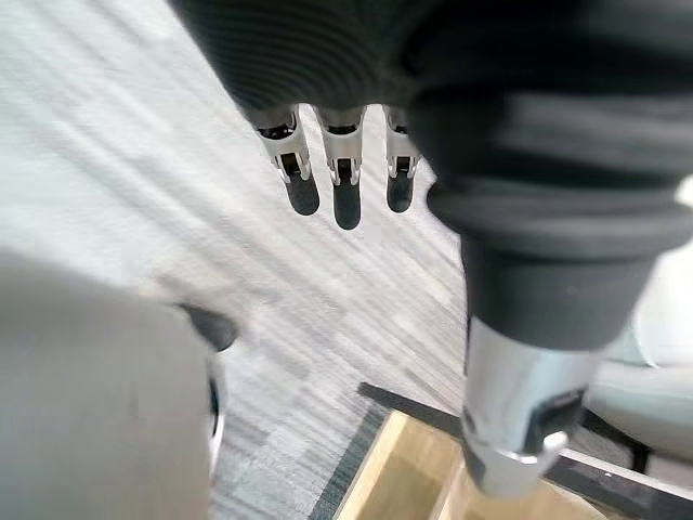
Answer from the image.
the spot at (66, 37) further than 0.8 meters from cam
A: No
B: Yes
A
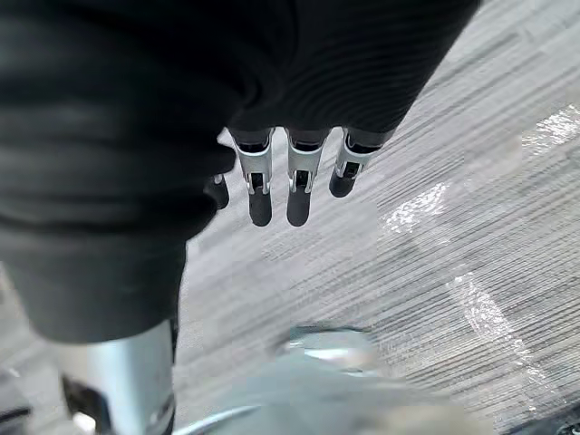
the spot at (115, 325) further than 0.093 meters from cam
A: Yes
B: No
B
